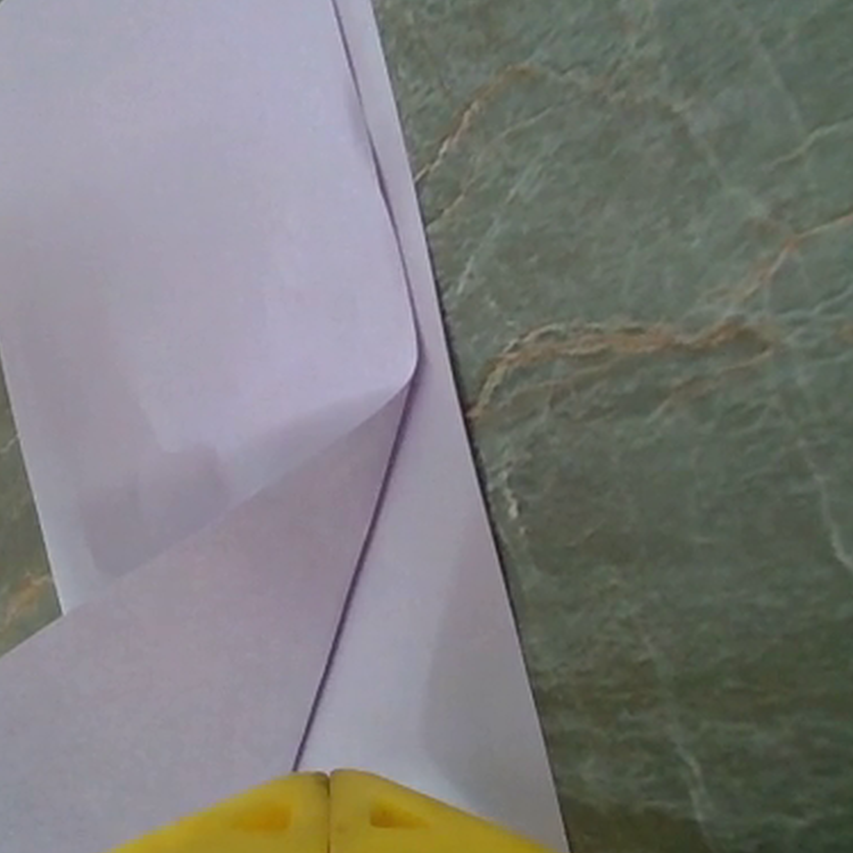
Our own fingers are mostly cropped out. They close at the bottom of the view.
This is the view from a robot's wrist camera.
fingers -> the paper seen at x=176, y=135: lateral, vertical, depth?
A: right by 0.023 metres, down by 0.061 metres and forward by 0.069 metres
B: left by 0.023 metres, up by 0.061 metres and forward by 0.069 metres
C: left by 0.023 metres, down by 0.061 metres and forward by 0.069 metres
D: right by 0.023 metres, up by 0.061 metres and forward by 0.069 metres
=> B
